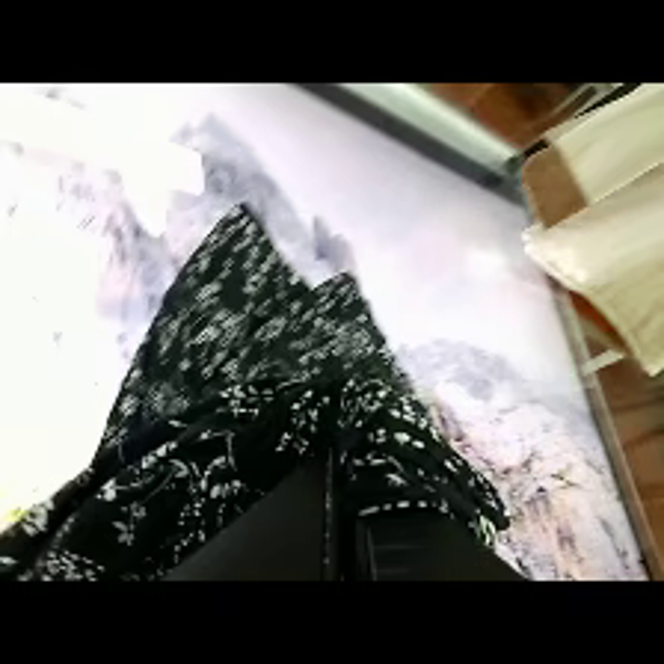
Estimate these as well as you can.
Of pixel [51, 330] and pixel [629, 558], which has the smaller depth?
That would be pixel [51, 330].

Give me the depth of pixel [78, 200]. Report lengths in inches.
Around 21.1 in.

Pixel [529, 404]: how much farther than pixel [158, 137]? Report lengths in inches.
Close to 11.2 in.

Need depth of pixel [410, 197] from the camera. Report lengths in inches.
Its depth is about 35.9 in.

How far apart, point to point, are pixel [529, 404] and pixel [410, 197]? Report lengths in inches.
roughly 12.1 in

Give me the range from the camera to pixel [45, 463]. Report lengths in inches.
Looks like 17.1 in.

